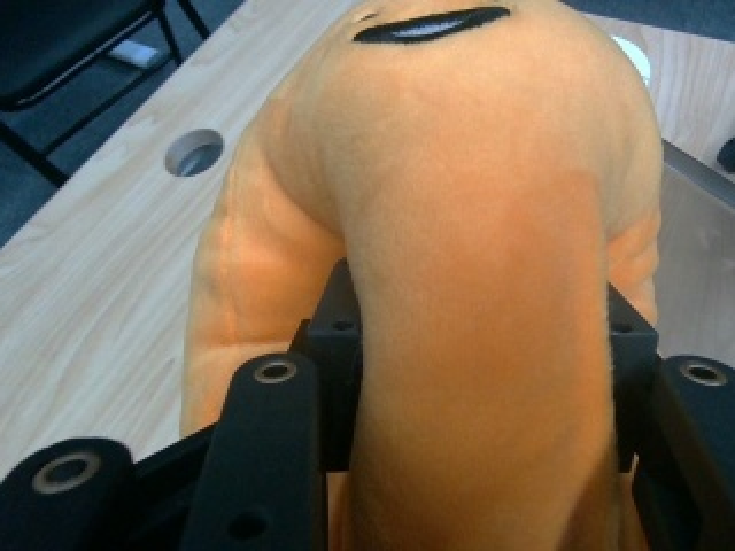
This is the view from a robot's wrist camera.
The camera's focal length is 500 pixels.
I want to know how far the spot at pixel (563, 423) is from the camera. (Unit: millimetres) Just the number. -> 69
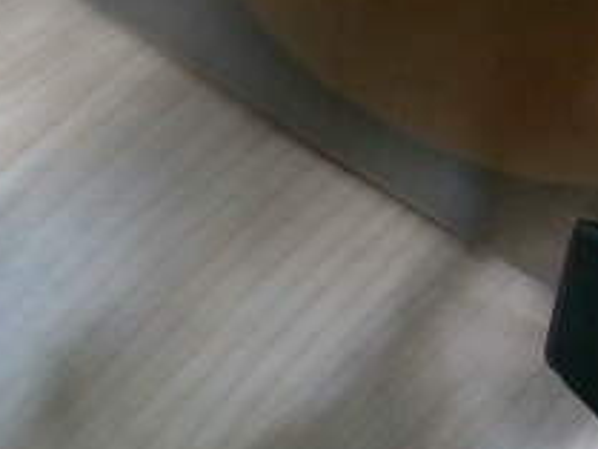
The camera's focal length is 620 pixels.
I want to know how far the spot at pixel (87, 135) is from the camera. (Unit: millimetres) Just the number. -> 130
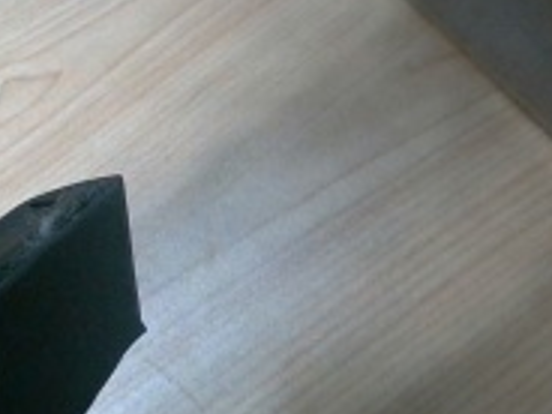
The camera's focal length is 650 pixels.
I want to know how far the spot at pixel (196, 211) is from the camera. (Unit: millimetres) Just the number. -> 155
